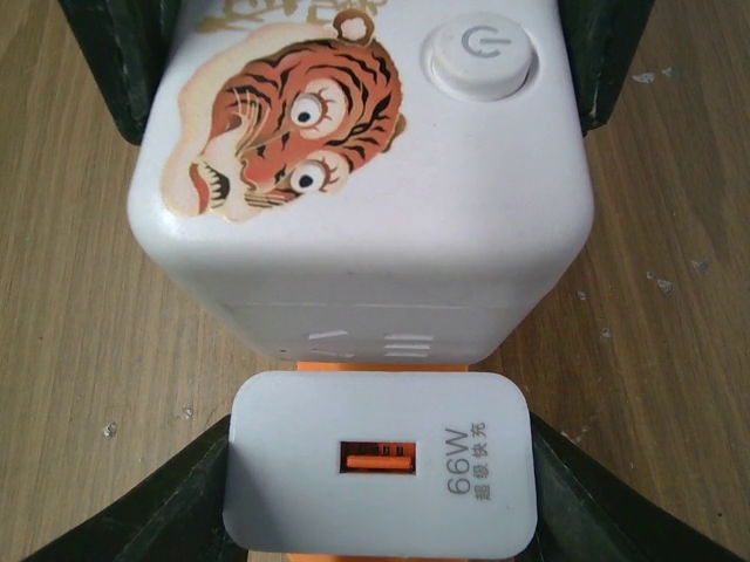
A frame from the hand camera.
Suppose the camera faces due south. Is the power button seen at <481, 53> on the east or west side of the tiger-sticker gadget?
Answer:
west
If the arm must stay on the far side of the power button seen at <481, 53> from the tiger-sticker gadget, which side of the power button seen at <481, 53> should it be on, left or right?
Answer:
right
